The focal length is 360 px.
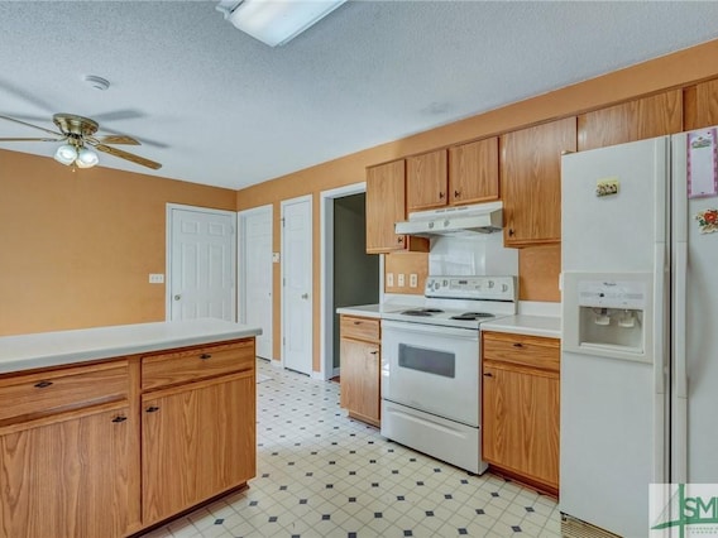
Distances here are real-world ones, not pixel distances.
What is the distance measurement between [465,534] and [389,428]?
38.3 inches

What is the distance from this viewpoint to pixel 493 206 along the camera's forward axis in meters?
2.41

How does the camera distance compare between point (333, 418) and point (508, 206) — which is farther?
point (333, 418)

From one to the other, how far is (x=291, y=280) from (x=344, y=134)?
2008 mm

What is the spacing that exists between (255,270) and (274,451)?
3031 millimetres

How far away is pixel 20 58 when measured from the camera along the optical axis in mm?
2092

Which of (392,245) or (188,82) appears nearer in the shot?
(188,82)

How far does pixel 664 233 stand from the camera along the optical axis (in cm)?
139

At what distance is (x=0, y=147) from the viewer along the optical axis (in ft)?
12.0

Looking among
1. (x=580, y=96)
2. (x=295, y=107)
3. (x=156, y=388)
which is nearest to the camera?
(x=156, y=388)

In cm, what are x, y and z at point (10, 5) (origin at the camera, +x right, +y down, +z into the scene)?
(-154, -117, 169)

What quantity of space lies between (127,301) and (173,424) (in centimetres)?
330

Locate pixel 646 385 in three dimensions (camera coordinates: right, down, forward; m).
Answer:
(1.18, 0.48, 1.44)

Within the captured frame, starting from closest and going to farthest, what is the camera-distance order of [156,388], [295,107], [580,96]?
[156,388] < [580,96] < [295,107]

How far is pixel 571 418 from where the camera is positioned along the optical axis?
166 centimetres

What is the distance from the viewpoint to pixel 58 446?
149cm

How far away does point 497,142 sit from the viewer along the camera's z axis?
7.90 ft

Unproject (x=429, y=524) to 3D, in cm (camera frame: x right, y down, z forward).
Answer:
(35, 127, 180)

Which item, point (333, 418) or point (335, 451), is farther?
point (333, 418)

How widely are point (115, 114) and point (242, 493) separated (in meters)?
2.80

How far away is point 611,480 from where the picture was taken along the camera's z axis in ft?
5.05

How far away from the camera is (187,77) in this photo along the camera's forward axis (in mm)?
2276

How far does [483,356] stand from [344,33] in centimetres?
193
